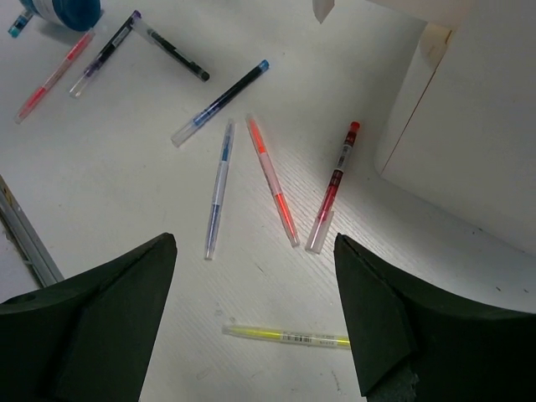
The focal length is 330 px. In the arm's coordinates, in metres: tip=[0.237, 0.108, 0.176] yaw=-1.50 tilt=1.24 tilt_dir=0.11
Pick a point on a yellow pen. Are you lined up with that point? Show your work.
Yellow pen: pixel (289, 337)
Going straight down, the gripper lands at: (278, 284)
Offset right in the picture: about 0.010 m
Offset up in the picture: about -0.046 m
Picture right, in the arm's axes = (cos(yaw), sin(yaw)) = (cos(-1.50), sin(-1.50)) = (0.071, -0.997)
Picture up, in the arm's axes = (-sin(yaw), cos(yaw)) = (0.997, 0.071)
Move = offset right * picture right + offset up * picture up = 0.010 * (0.071, -0.997) + (-0.046) * (0.997, 0.071) = (-0.045, -0.013) m
Target = tip + move = (0.237, 0.108) + (-0.045, -0.013) = (0.192, 0.095) m
Length of the move = sqrt((-0.045)^2 + (-0.013)^2) = 0.047 m
Lined up (within 0.02 m)? 0.047 >= 0.02, so no
